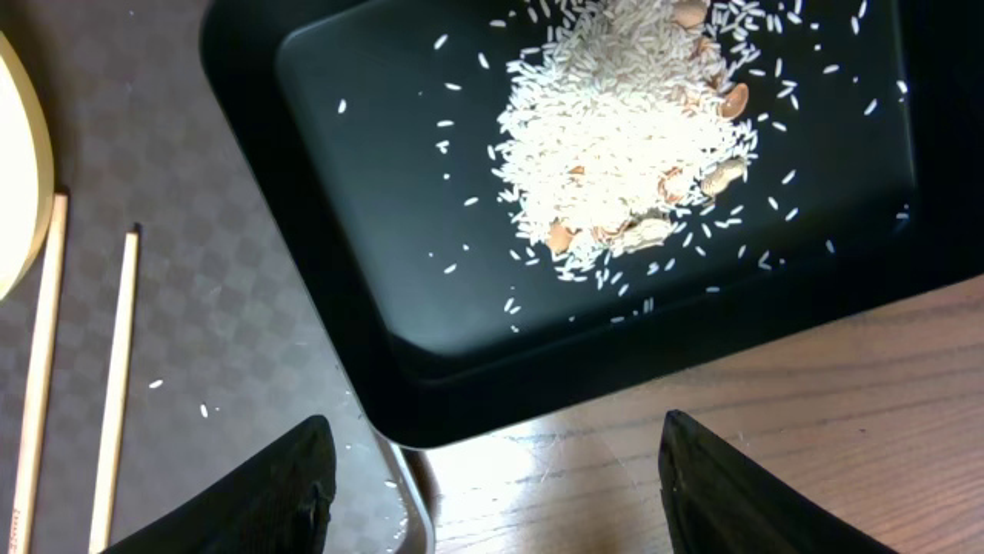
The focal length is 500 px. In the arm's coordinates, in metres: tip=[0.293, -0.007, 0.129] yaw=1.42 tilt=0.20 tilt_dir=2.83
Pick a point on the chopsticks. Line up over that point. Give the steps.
Chopsticks: pixel (114, 383)
Spot straight below the gripper: (479, 282)
Error right in the picture ≈ -0.177 m
Error up in the picture ≈ -0.050 m
Picture right, in the arm's axes = (cos(yaw), sin(yaw)) = (cos(1.42), sin(1.42)) = (0.150, 0.989)
Picture up, in the arm's axes = (-sin(yaw), cos(yaw)) = (-0.989, 0.150)
Move = error right × picture right + error up × picture up = -0.177 × (0.150, 0.989) + (-0.050) × (-0.989, 0.150) = (0.023, -0.183) m
Goal = tip + move = (0.293, -0.007) + (0.023, -0.183) = (0.316, -0.190) m
Length of the move = √(0.023² + (-0.183)²) = 0.184 m
Lined up already (within 0.02 m)? 0.184 ≥ 0.02, so no
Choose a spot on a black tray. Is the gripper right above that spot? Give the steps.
Black tray: pixel (385, 308)
Spot straight below the gripper: (479, 282)
Error right in the picture ≈ -0.044 m
Error up in the picture ≈ -0.012 m
Picture right, in the arm's axes = (cos(yaw), sin(yaw)) = (cos(1.42), sin(1.42)) = (0.150, 0.989)
Picture up, in the arm's axes = (-sin(yaw), cos(yaw)) = (-0.989, 0.150)
Move = error right × picture right + error up × picture up = -0.044 × (0.150, 0.989) + (-0.012) × (-0.989, 0.150) = (0.005, -0.045) m
Goal = tip + move = (0.293, -0.007) + (0.005, -0.045) = (0.298, -0.052) m
Length of the move = √(0.005² + (-0.045)²) = 0.045 m
Lined up (within 0.02 m)? 0.045 ≥ 0.02, so no
